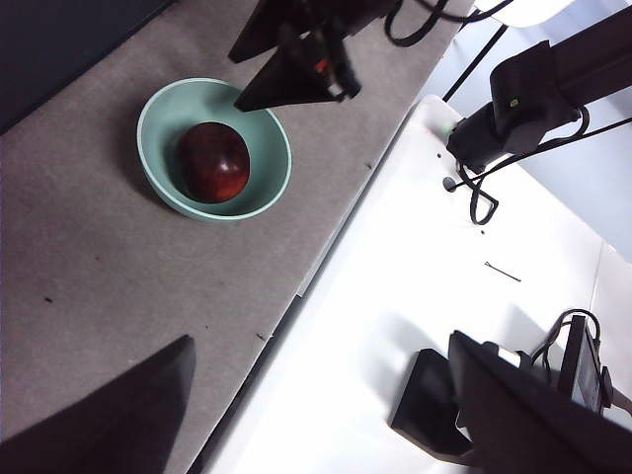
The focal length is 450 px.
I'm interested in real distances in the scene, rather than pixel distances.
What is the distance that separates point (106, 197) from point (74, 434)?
31.7 cm

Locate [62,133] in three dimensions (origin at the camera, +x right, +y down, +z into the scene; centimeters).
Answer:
(-20.5, -8.2, 35.5)

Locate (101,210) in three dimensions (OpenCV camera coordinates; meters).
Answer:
(-0.174, -0.021, 0.352)

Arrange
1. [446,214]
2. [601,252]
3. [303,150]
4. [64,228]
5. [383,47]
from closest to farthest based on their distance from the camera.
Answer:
[64,228], [303,150], [446,214], [383,47], [601,252]

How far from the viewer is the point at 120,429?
8.5 centimetres

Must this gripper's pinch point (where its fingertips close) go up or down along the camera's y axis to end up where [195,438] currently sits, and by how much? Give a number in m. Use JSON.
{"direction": "down", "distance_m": 0.120}

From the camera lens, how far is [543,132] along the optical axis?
44.4 centimetres

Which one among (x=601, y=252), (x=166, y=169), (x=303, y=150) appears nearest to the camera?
(x=166, y=169)

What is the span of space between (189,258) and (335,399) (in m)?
0.18

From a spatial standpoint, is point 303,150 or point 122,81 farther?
point 303,150

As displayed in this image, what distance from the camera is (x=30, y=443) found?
0.07 metres

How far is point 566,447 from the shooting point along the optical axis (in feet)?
0.23

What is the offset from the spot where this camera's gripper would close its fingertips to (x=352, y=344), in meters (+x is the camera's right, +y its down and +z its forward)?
(0.026, 0.070, 0.294)

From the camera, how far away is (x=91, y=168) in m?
0.36

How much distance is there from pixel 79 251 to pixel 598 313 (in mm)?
606

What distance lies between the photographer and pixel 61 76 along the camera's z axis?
14.29 inches

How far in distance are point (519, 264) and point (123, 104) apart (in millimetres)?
465

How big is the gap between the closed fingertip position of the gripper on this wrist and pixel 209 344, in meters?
0.26

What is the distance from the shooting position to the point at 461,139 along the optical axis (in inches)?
20.82

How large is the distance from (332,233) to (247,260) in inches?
3.65

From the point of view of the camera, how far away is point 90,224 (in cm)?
34.6

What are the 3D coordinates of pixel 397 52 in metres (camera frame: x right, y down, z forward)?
(0.092, -0.231, 0.561)

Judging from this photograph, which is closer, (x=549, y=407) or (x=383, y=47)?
(x=549, y=407)

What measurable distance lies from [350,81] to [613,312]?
1.670 ft

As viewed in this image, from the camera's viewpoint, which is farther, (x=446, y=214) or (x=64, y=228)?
(x=446, y=214)

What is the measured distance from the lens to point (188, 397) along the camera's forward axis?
0.383ft

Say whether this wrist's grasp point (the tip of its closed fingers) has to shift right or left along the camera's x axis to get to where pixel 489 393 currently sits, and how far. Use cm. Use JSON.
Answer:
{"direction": "right", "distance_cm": 3.4}
